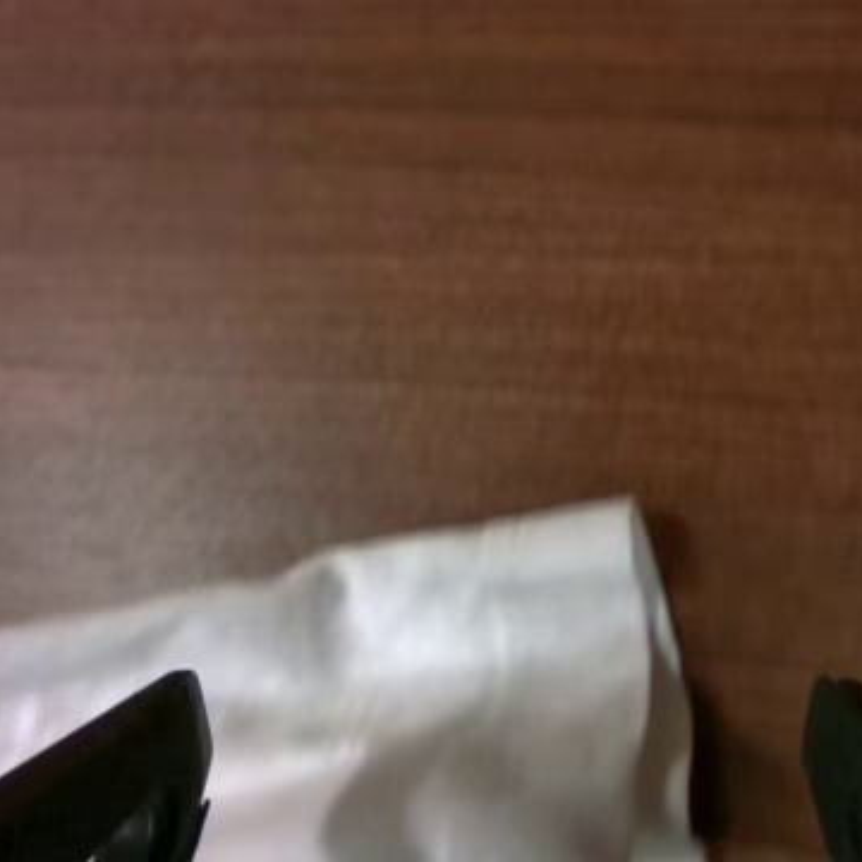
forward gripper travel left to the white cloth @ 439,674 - 32 mm
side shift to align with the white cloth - Left 15 mm
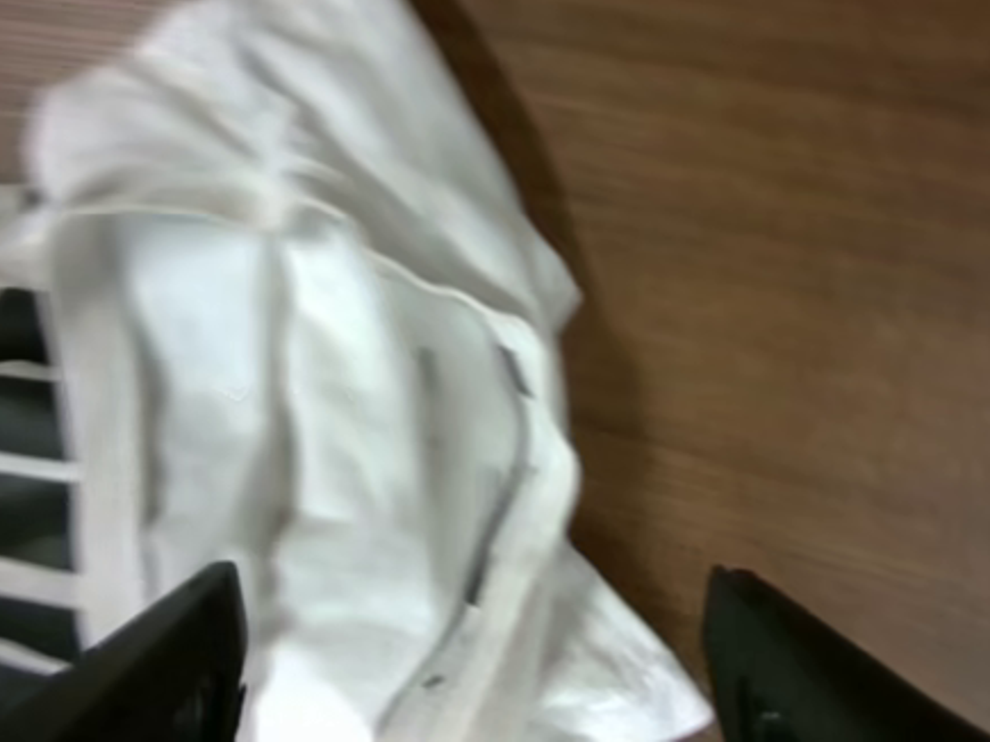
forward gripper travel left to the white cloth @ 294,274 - 103 mm
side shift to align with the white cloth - Left 50 mm
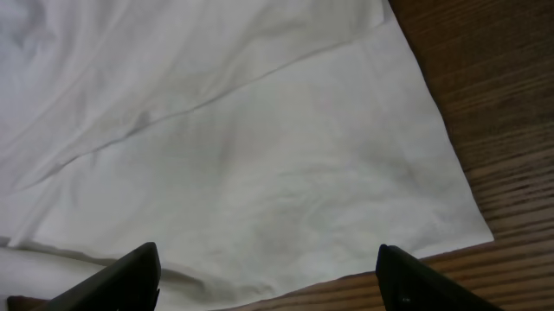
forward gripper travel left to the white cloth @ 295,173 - 90 mm
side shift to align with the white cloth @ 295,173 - Right 13 mm
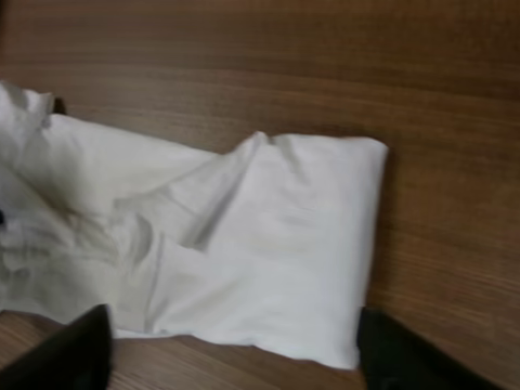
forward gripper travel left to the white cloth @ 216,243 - 173 mm
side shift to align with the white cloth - Left 23 mm
